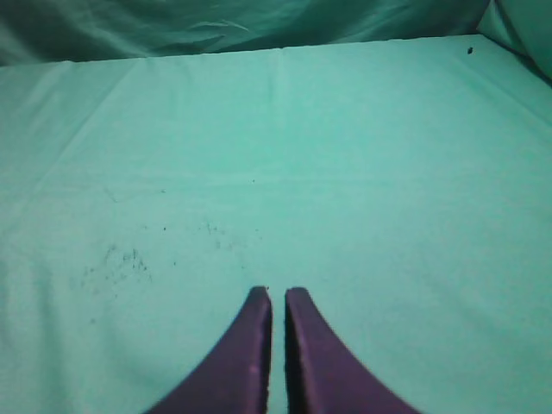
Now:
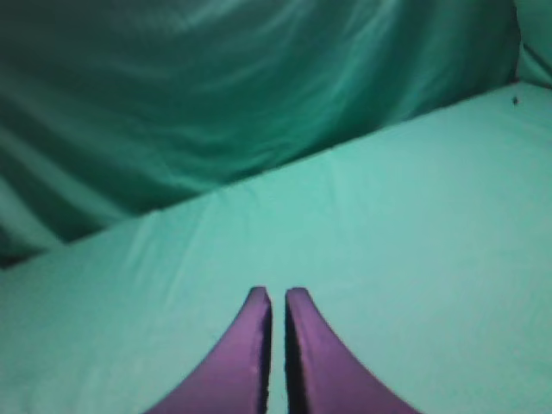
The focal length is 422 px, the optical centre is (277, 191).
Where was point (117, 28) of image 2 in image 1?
out of view
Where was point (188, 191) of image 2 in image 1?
[112, 50]
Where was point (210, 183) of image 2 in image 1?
[140, 49]
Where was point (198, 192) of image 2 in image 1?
[124, 56]
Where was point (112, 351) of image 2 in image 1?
out of view
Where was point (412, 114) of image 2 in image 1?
[370, 36]
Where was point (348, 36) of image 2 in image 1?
out of view
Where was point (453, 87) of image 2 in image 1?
[417, 20]
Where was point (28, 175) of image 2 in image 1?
out of view
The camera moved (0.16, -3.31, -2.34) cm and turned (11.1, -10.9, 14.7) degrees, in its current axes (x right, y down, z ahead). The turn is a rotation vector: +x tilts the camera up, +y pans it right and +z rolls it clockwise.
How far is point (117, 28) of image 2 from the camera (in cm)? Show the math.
Same point in image 1: out of view, so can't triangulate
Depth ≈ 69.6 cm
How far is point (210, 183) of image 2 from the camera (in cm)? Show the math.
Same point in image 1: (140, 49)
Lens distortion: small
Without the rotation = (140, 49) rotated by (-11.1, 10.9, -14.7) degrees = (209, 165)
Parallax in y = 165 - 183 = -18 px
Pixels from centre = 165 - 191 = -26 px
Depth = (focal length * move down - pixels from centre * move ahead) / parallax = (422 * (-3.31) - (-26) * (-2.34)) / (-18) = (-1396.82 - 60.84) / (-18) = -1457.66 / (-18) = 81.0 cm
